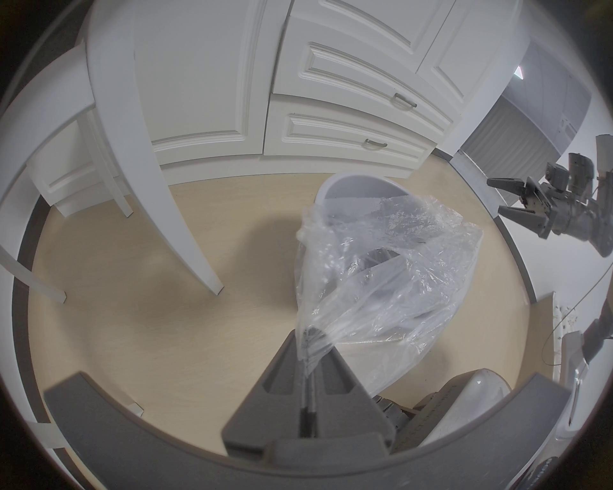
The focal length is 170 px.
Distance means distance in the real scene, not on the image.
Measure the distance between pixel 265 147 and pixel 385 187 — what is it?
35.7 cm

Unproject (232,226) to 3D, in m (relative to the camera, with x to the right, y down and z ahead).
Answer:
(-0.187, -0.051, 0.402)

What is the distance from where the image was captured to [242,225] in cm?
41.1

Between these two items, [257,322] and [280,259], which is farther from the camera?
[280,259]

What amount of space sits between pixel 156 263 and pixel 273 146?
0.43 m

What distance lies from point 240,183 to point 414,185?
0.91 metres

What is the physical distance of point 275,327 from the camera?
0.31 metres

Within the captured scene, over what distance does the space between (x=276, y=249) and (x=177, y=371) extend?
0.34 m

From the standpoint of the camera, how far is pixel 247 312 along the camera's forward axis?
1.026 ft

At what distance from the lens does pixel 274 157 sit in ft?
1.55

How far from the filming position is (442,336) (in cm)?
38.6

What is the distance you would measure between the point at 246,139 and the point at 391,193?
0.39m

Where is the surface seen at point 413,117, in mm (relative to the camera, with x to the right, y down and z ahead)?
(378, -454, 425)

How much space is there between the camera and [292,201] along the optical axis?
0.49 metres

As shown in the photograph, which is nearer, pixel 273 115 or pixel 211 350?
pixel 211 350

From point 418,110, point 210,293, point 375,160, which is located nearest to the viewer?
point 210,293

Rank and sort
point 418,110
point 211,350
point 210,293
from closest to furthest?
point 211,350 → point 210,293 → point 418,110

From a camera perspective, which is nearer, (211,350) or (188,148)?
(211,350)

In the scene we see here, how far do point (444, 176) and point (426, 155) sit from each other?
876mm

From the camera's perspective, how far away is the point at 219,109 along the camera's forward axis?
287 mm

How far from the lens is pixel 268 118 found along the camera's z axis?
1.152 ft

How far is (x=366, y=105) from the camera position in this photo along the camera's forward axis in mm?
367

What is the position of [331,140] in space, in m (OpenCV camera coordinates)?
(0.081, -0.339, 0.473)
